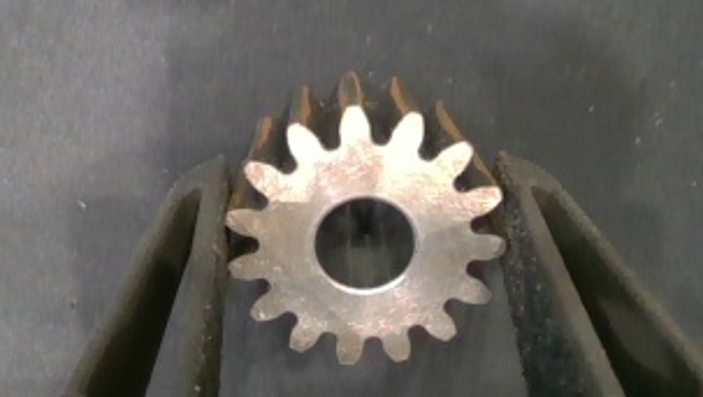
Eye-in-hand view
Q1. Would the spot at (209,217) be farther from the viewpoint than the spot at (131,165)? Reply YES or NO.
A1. NO.

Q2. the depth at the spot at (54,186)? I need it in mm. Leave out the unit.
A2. 135

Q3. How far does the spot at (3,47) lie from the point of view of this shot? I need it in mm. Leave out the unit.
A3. 126

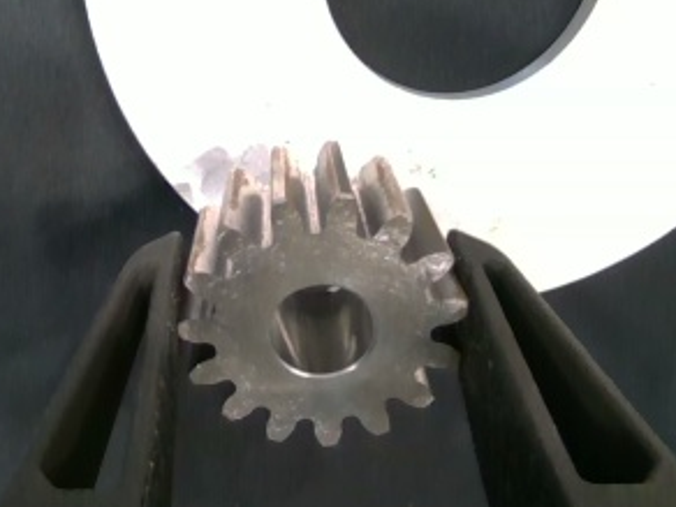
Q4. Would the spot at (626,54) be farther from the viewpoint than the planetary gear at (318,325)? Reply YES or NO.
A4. YES.

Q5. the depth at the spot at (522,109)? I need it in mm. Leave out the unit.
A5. 145

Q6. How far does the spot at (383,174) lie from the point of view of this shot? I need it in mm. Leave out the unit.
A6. 121

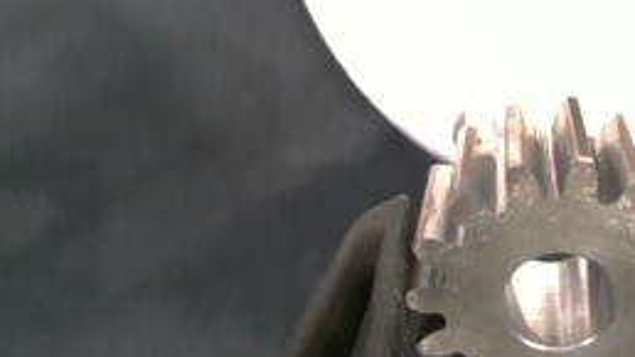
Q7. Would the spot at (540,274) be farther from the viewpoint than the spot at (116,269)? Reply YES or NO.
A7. NO.

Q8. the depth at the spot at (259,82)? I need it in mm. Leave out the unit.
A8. 181

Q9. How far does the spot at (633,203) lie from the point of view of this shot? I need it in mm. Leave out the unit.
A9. 96

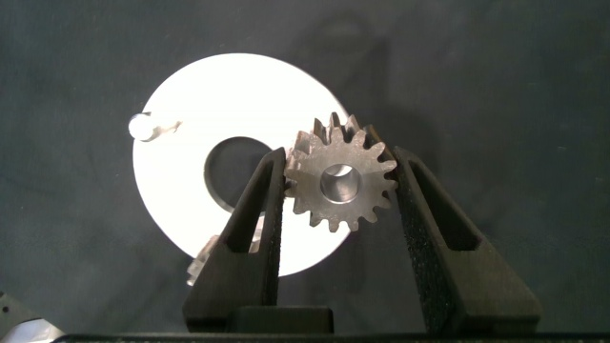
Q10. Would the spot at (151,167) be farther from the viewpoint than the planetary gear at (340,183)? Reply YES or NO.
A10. YES.

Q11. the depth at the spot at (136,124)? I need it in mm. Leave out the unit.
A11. 148

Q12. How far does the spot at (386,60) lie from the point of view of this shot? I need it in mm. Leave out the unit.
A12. 158

